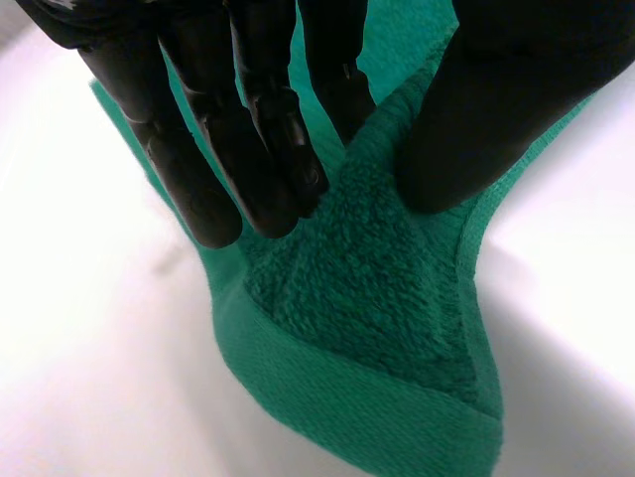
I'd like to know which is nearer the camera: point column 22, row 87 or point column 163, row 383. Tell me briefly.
Closer: point column 163, row 383
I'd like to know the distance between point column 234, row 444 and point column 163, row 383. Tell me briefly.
About 7.4 centimeters, straight-line.
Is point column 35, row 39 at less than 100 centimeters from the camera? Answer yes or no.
Yes.
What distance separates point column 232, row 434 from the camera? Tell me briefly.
26.5 centimeters.
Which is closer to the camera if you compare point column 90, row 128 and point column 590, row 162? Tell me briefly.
Point column 590, row 162, by the look of it.
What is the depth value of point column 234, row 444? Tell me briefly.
Point column 234, row 444 sits about 26.1 centimeters away.
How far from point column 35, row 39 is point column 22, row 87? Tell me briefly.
Around 9.9 centimeters.
